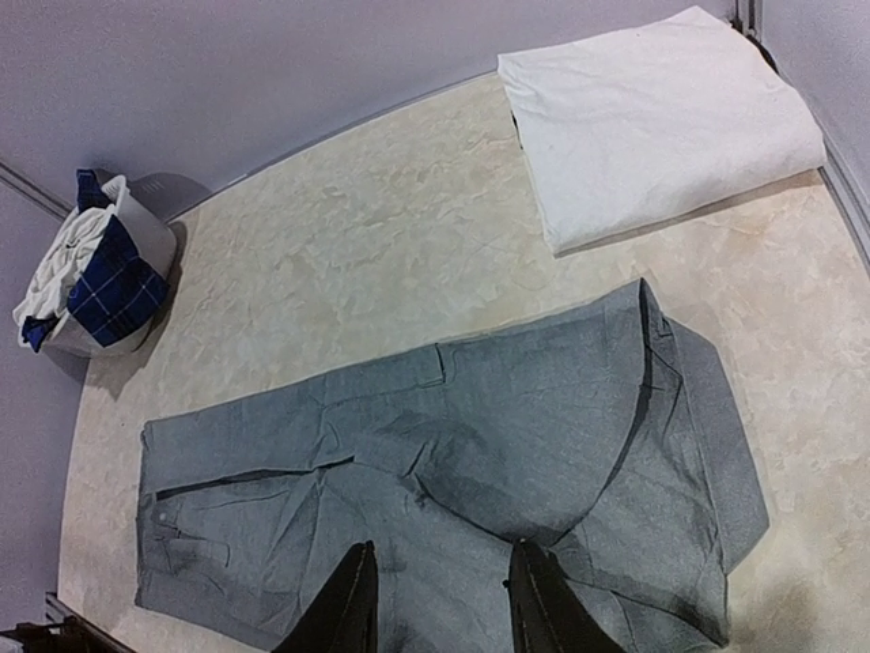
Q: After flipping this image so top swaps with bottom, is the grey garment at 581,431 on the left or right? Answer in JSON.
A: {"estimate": "right"}
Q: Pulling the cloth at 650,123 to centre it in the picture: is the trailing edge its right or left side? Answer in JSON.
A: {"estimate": "right"}
